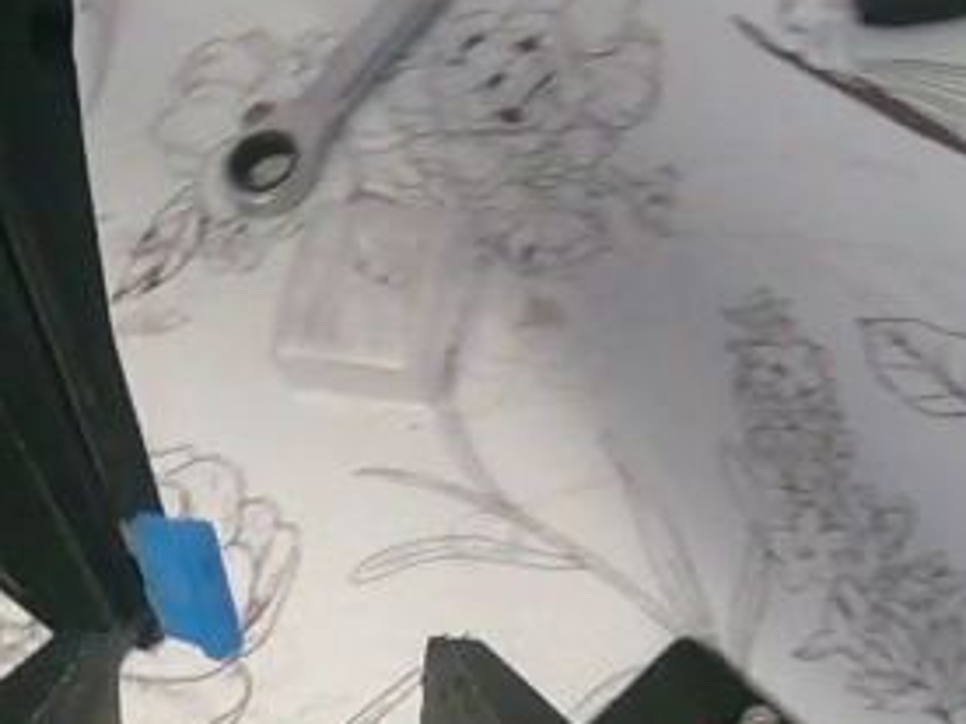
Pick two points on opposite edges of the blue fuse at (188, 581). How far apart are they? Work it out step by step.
Actual size: about 1.9 cm
Opposite edges: (165, 520), (216, 654)
Apparent size = sqrt((216 - 165)^2 + (654 - 520)^2) = 143 px
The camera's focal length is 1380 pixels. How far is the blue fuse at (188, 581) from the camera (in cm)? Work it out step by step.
Distance from the camera = focal length * actual size / apparent size = 1380 * 1.9 / 143 = 18.3 cm
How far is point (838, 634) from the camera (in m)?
0.348
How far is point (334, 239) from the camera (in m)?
0.450
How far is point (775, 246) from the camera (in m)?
0.398
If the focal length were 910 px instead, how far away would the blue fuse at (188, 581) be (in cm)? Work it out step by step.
Distance from the camera = focal length * actual size / apparent size = 910 * 1.9 / 143 = 12.1 cm
